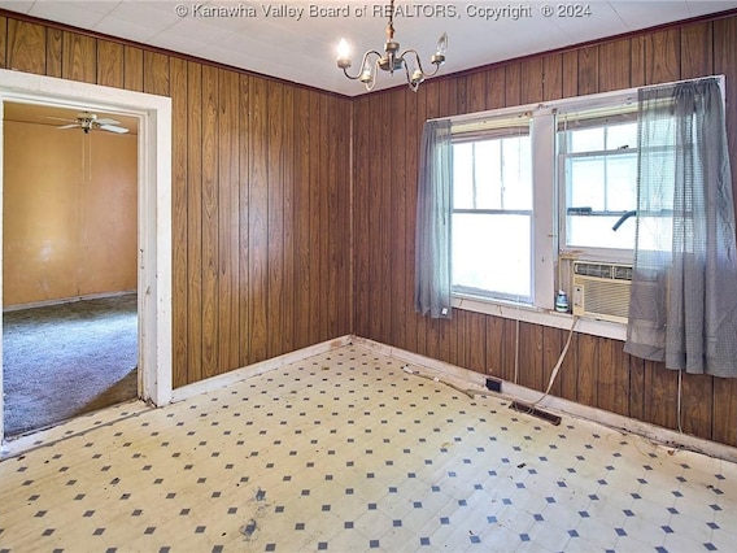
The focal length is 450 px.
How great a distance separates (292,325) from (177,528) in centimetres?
234

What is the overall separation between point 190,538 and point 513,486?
5.28 ft

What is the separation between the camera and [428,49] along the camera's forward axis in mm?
3119

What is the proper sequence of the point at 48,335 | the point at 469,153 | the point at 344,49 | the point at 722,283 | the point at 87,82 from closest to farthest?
the point at 344,49, the point at 722,283, the point at 87,82, the point at 469,153, the point at 48,335

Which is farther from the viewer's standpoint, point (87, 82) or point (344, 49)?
point (87, 82)

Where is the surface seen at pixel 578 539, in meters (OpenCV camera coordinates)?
(0.94, 1.17, 1.98)

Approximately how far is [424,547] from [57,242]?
7270 mm

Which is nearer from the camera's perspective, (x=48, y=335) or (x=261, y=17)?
(x=261, y=17)

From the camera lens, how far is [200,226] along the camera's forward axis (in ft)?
11.7

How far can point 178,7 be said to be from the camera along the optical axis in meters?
2.54

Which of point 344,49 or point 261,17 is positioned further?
point 261,17

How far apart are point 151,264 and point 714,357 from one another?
3.71 metres

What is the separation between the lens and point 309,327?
4.48m

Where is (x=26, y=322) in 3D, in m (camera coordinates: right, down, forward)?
(-4.32, 0.58, 5.82)

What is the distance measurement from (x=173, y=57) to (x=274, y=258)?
1739 millimetres

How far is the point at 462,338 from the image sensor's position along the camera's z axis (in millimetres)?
3866

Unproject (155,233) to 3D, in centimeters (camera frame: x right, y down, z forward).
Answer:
(-154, -32, 331)

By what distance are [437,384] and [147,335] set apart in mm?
2320

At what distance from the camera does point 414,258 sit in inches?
164

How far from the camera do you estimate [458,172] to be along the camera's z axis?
12.6 feet

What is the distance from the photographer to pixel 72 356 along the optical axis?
454 centimetres

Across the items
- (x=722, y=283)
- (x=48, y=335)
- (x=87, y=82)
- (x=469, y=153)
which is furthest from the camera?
(x=48, y=335)

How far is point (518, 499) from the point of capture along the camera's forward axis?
89.4 inches
